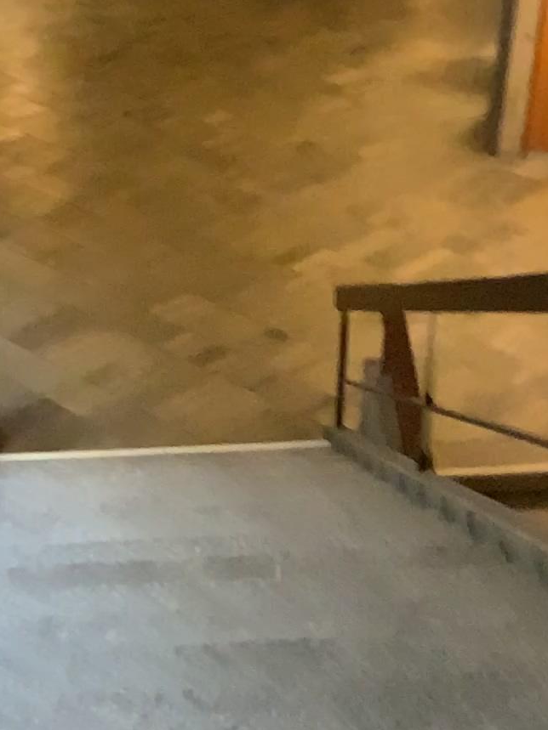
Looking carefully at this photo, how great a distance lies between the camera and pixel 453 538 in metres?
4.20

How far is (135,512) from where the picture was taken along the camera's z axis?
4.51 metres

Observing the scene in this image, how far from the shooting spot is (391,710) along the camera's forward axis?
260 cm

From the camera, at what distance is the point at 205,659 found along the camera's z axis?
3021 millimetres

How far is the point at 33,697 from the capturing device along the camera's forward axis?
2755 millimetres

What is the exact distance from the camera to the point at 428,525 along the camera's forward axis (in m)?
4.35
